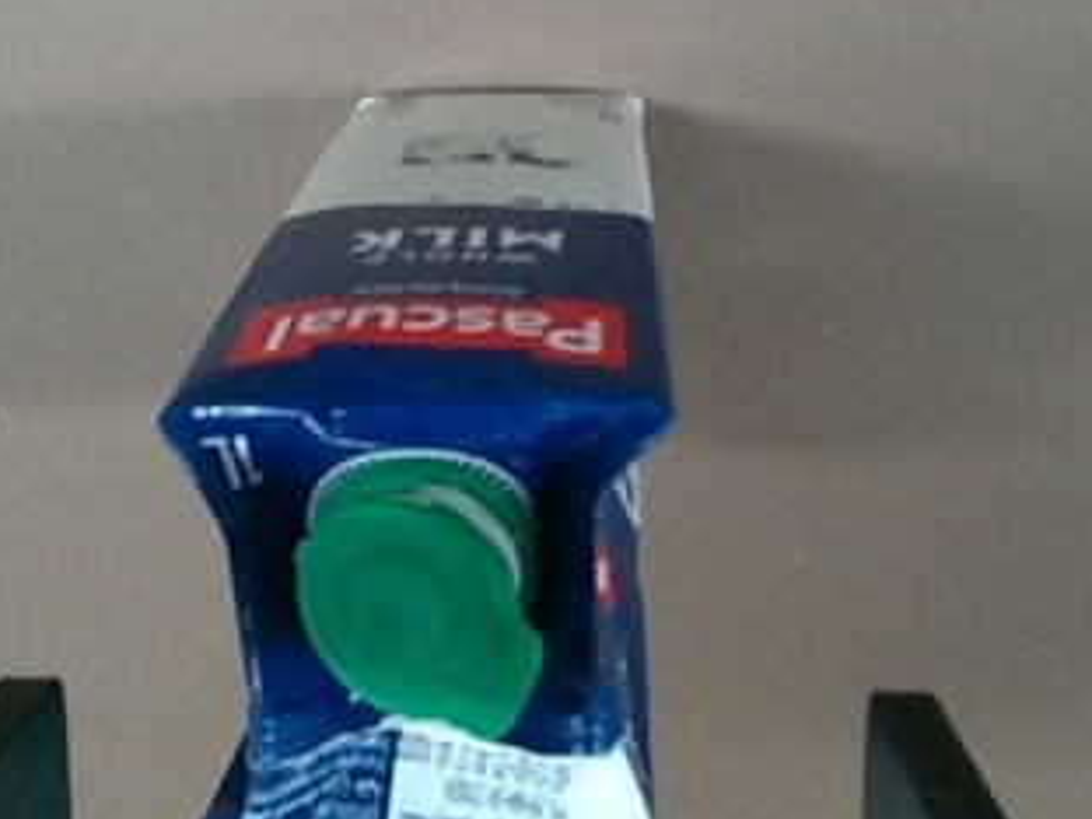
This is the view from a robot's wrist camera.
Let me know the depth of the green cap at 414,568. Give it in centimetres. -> The green cap at 414,568 sits about 17 cm away.
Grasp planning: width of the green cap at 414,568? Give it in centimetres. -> Roughly 3 cm.
